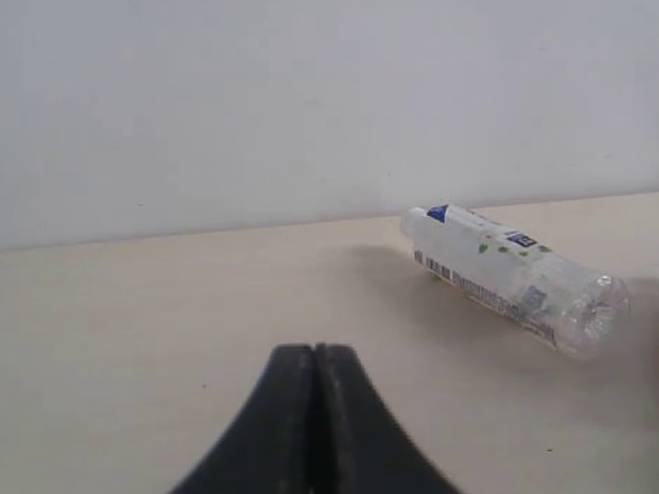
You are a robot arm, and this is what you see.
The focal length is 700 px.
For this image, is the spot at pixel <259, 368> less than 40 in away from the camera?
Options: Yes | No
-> Yes
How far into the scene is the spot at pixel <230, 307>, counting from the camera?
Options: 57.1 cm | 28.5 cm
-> 57.1 cm
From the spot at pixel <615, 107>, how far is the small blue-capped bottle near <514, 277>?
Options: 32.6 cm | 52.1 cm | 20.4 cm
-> 32.6 cm
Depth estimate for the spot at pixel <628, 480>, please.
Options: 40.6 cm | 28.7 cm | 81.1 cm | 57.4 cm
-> 40.6 cm
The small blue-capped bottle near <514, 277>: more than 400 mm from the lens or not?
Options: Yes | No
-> Yes
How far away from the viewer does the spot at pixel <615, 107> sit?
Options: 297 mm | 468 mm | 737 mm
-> 737 mm
